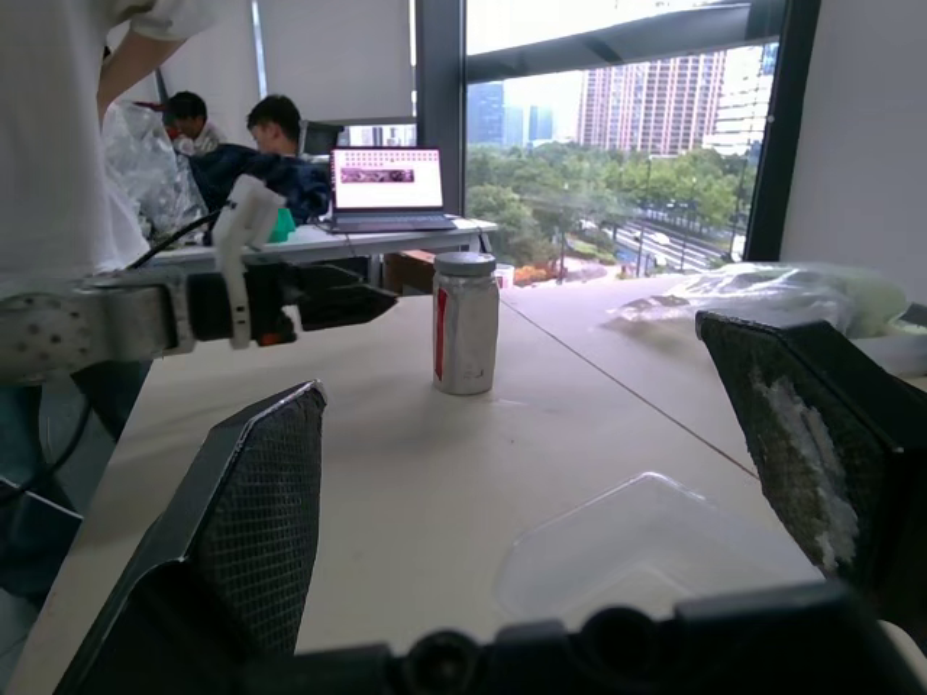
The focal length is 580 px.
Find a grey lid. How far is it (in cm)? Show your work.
Position in the image: (465, 264)
Edges: (435, 264), (496, 264)
Apparent size = 496 - 435 = 61 px
Physical size ≈ 4.7 cm
Depth = focal length · physical size / apparent size = 580 · 4.7 / 61 = 44.7 cm
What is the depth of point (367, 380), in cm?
47.2
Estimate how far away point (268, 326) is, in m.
0.397
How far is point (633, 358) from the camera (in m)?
0.563
